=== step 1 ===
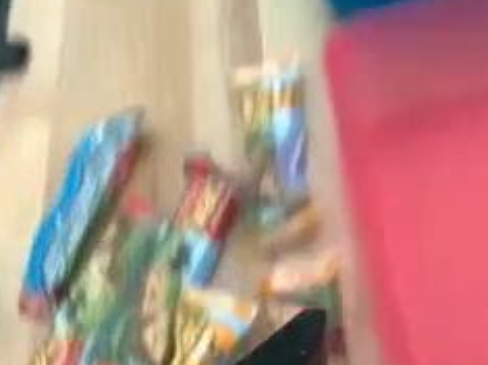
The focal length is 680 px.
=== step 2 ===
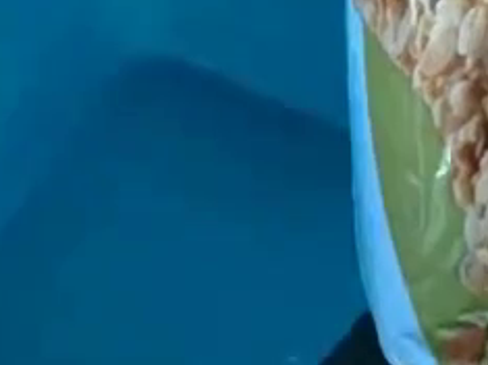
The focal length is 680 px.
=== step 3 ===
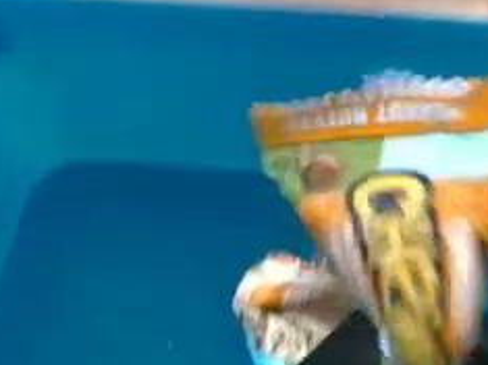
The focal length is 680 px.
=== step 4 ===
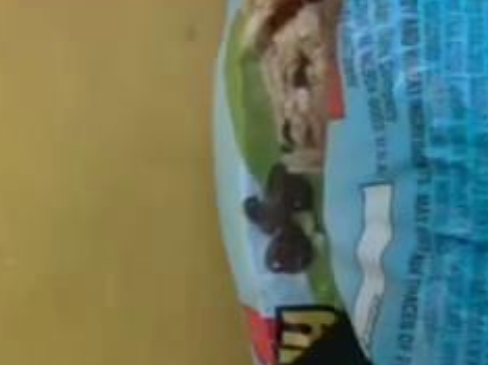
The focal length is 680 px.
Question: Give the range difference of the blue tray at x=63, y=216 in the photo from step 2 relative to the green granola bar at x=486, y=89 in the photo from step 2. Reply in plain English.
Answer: Estimated 148 mm.

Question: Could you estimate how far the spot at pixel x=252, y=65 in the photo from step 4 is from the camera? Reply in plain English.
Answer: The depth is 101 mm.

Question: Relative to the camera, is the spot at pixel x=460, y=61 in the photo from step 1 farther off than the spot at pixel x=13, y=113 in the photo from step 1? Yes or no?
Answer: No.

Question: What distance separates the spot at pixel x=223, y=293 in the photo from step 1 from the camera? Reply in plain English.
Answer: Close to 343 mm.

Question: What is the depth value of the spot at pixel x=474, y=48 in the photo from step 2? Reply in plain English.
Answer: About 62 mm.

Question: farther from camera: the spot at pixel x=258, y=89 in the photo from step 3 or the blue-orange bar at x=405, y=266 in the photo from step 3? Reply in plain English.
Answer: The spot at pixel x=258, y=89 in the photo from step 3.

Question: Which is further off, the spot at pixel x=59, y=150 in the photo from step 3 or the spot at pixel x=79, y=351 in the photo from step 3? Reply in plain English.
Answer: It would be the spot at pixel x=59, y=150 in the photo from step 3.

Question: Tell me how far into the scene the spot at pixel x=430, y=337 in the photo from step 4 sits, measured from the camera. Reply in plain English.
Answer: Roughly 78 mm.

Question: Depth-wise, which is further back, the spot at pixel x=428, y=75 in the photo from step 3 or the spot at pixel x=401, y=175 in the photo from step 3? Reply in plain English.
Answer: The spot at pixel x=428, y=75 in the photo from step 3, it's more distant.

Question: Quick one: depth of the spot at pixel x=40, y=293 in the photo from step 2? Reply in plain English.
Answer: The spot at pixel x=40, y=293 in the photo from step 2 sits about 198 mm away.

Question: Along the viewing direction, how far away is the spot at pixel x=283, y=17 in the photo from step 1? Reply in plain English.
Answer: The depth is 431 mm.

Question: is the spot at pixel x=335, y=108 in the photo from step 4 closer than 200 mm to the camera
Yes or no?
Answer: Yes.

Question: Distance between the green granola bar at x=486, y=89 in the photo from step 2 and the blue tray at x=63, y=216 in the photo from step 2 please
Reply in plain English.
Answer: My estimate is 168 mm.

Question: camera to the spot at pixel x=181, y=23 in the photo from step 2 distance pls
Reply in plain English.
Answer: The spot at pixel x=181, y=23 in the photo from step 2 sits about 233 mm away.

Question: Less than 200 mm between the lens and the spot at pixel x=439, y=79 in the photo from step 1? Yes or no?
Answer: No.

